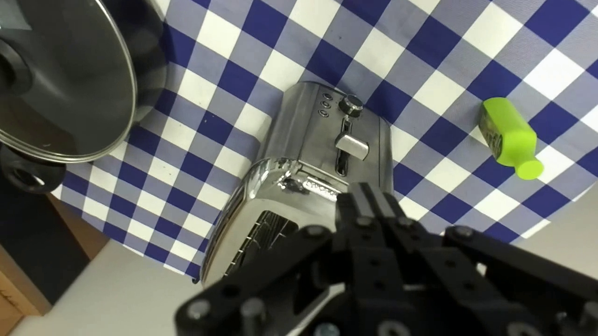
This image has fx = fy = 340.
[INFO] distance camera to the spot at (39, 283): 84.6 centimeters
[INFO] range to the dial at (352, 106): 37.5 centimeters
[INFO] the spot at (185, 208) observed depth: 58.5 centimeters
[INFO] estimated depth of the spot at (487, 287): 8.8 centimeters
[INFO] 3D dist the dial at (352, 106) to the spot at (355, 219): 26.2 centimeters
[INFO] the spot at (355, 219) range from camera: 13.1 centimeters
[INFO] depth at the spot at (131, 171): 55.6 centimeters
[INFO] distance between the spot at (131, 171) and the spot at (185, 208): 10.4 centimeters
